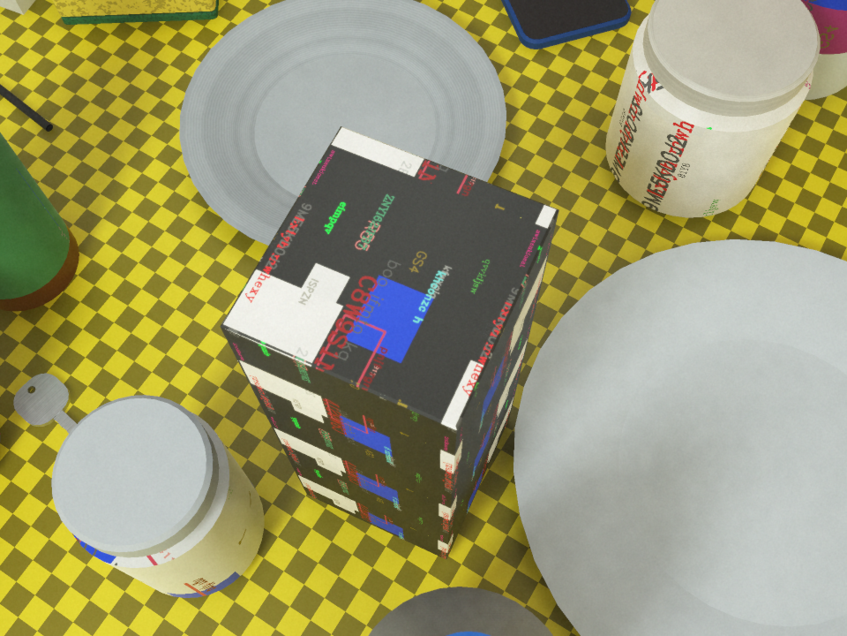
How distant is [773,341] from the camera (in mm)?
474

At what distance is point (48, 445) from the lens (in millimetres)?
458

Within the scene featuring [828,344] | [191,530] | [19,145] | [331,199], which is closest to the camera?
[331,199]

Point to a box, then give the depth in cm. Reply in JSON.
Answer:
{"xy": [393, 333], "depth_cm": 26.1}

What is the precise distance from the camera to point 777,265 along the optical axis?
0.48 metres

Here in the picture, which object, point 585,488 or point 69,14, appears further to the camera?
point 69,14

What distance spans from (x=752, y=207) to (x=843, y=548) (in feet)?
0.62

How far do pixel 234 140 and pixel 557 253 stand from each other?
0.19 meters

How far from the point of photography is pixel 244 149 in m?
0.52

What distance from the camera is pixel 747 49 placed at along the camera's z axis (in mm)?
426

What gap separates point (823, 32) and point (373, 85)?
0.25 meters

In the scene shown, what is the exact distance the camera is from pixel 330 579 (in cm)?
43.0

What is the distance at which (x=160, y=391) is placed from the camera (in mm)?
470

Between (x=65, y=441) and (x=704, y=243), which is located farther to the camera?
(x=704, y=243)

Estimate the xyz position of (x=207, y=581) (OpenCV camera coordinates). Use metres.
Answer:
(-0.094, 0.114, 0.399)

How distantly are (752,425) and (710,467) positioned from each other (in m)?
0.03

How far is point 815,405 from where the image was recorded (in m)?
0.46

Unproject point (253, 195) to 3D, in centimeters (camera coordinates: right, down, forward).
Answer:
(-9.3, -6.7, 50.5)
